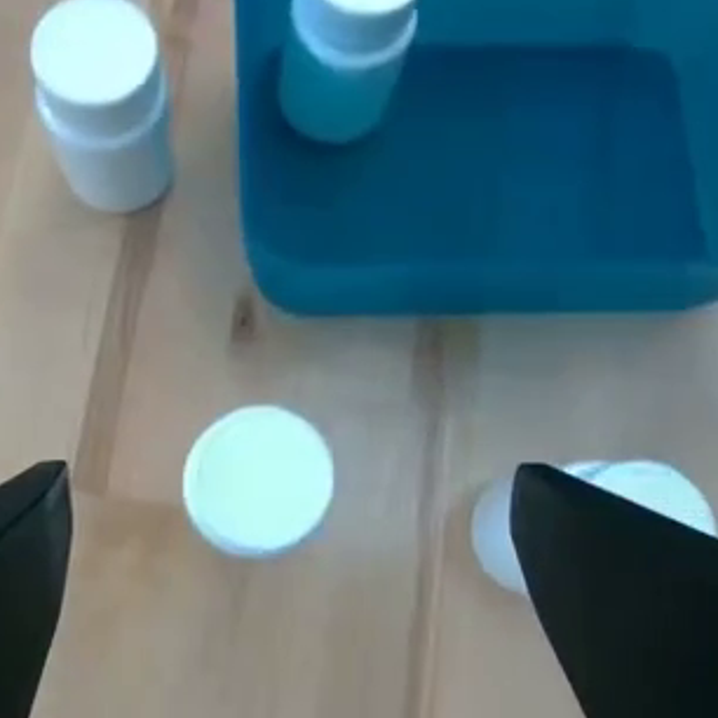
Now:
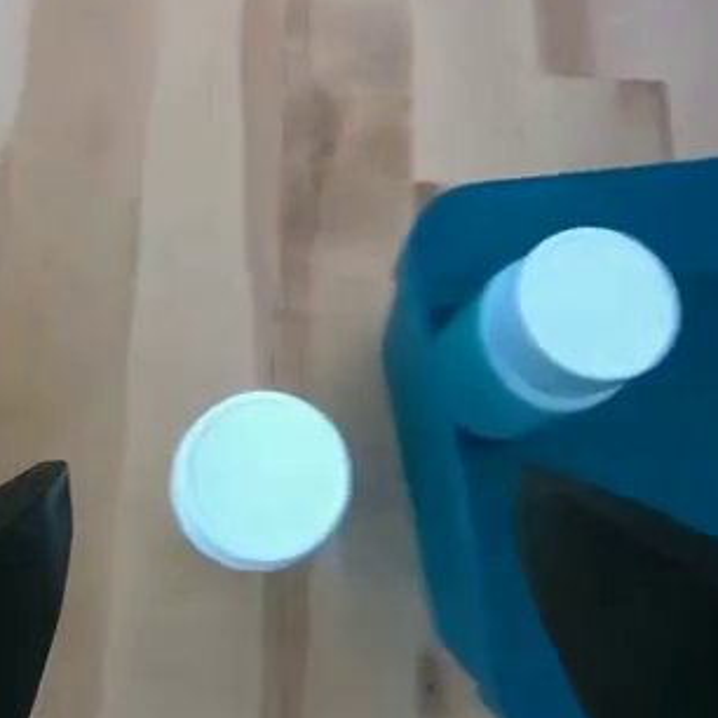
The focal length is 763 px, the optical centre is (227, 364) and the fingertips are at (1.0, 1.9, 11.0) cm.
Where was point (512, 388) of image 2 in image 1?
[314, 51]
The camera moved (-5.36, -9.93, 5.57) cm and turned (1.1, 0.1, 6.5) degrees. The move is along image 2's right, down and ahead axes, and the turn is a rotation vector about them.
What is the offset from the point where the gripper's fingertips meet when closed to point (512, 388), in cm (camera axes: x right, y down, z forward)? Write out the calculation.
Same point in image 1: (314, 51)
Lens distortion: small
Corrected for the turn = (314, 51) rotated by (-1.1, -0.1, -6.5) degrees = (277, 60)
Disparity in y = 60 − 388 = -328 px
Pixels from centre = 60 − 364 = -304 px
Depth = (focal length × move down − pixels from centre × move ahead) ÷ disparity = (763 × (-9.93) − (-304) × 5.57) ÷ (-328) = (-7576.59 − (-1693.28)) ÷ (-328) = -5883.31 ÷ (-328) = 17.9 cm
Right of the camera = (x − centre x) × depth ÷ focal length = (512 − 227) × 17.9 ÷ 763 = 6.7 cm
Down from the camera = (y − centre y) × depth ÷ focal length = (388 − 364) × 17.9 ÷ 763 = 0.6 cm
From the fingertips = (right, down, depth) − fingertips = (6.7, 0.6, 17.9) − (1.0, 1.9, 11.0) = (5.7, -1.3, 6.9) cm
Between the fingers? no
